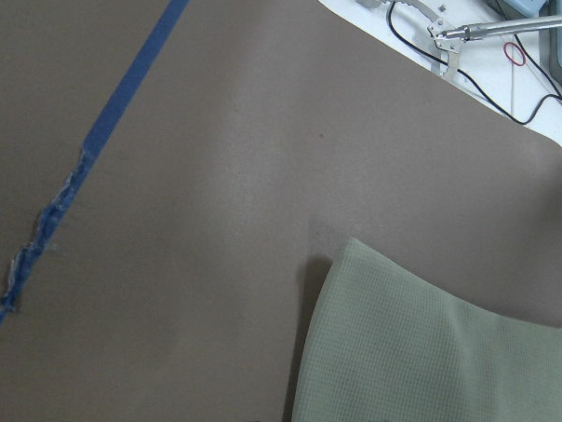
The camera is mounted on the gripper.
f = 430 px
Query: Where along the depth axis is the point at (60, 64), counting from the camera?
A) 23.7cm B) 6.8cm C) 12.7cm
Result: A
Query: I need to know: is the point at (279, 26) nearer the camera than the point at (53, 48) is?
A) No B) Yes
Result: A
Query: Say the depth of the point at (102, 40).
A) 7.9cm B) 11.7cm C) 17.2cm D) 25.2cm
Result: D
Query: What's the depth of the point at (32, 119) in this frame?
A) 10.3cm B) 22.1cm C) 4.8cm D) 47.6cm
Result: B
